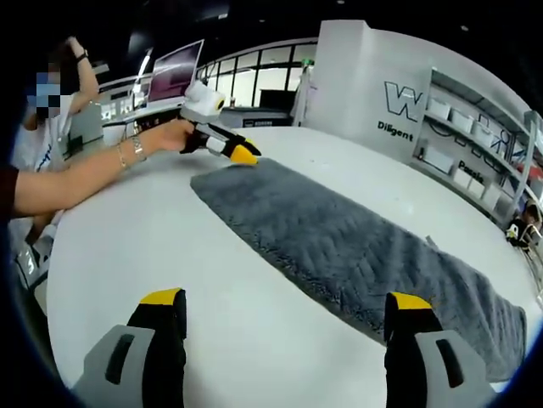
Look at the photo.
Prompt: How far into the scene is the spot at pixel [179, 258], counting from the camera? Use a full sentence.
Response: The camera sees the spot at pixel [179, 258] at a depth of 150 millimetres.

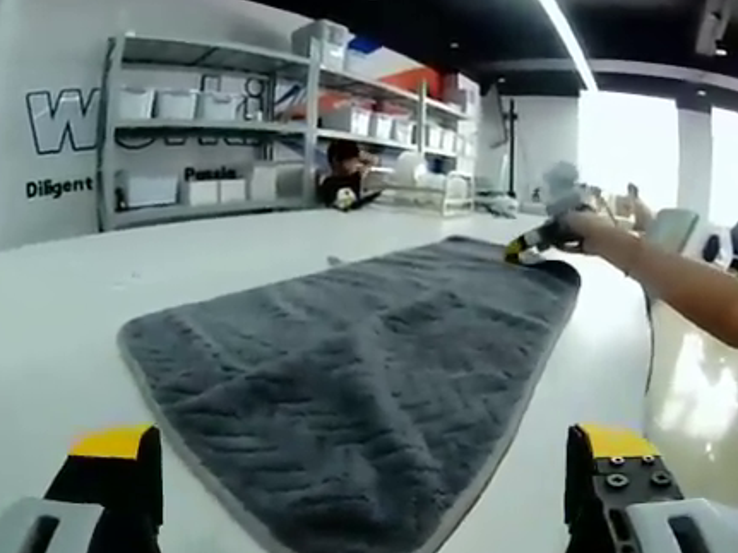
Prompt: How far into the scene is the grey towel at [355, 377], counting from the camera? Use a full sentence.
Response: The camera sees the grey towel at [355, 377] at a depth of 247 millimetres.

